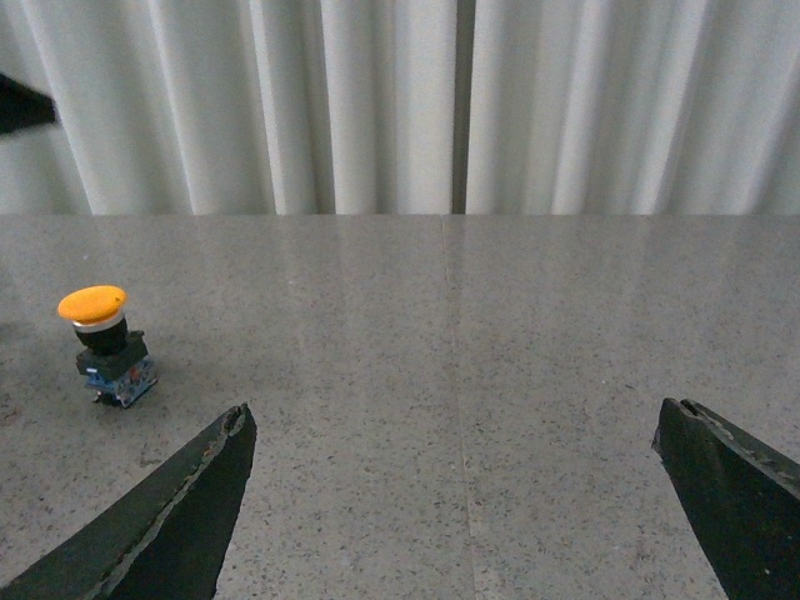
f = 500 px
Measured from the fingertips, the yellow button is 0.29m away.
